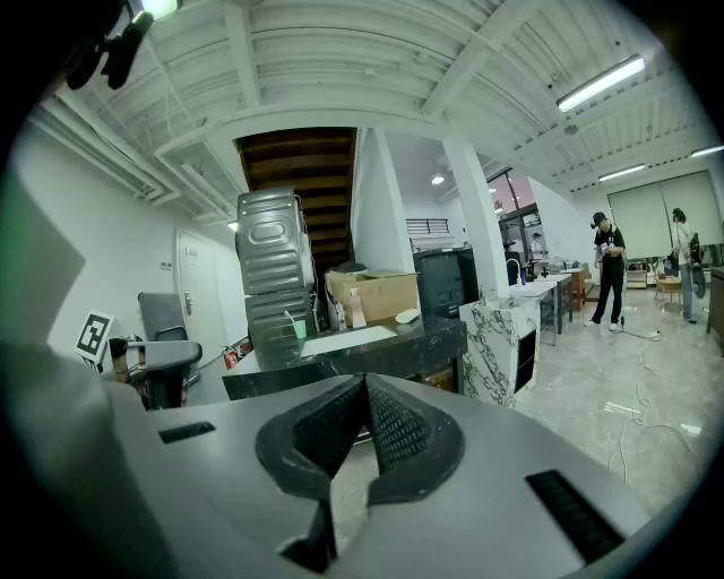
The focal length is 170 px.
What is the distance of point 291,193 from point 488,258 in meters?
1.89

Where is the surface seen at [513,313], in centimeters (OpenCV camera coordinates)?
(88.2, 13.7, 83.3)

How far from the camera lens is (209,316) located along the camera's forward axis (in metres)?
2.33

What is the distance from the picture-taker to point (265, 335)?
118.4 centimetres

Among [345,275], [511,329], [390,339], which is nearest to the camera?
[390,339]

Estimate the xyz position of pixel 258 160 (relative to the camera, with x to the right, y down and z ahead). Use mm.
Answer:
(-1226, -1503, 1482)

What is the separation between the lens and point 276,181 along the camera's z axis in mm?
1782

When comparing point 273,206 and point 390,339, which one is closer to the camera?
point 390,339

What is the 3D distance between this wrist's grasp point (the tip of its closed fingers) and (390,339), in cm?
60.0

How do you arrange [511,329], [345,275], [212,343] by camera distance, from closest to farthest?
[511,329], [345,275], [212,343]

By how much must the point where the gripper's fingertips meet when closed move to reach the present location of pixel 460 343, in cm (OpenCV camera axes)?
(43.8, 18.4, 59.1)

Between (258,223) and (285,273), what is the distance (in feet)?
1.52

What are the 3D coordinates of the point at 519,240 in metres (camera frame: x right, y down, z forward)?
(4.799, -1.582, 4.136)

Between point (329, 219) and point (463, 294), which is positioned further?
point (329, 219)

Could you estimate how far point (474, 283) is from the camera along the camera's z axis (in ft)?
5.82

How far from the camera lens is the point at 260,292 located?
3.865ft

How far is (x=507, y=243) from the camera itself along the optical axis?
4.43 m

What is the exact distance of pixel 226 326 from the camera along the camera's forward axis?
9.108 feet

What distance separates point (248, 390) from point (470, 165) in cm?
242.0

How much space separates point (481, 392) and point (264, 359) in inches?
59.57

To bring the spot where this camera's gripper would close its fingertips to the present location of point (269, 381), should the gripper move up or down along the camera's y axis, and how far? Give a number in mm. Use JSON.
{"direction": "down", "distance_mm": 261}

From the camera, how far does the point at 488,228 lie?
4.569 ft

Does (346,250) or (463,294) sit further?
(346,250)

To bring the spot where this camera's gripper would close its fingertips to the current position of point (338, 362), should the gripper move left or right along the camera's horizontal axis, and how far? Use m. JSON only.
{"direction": "left", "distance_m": 0.087}

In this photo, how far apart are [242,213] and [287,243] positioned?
47.5 cm

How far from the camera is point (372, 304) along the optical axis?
111.0 cm

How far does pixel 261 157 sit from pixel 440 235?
5.19m
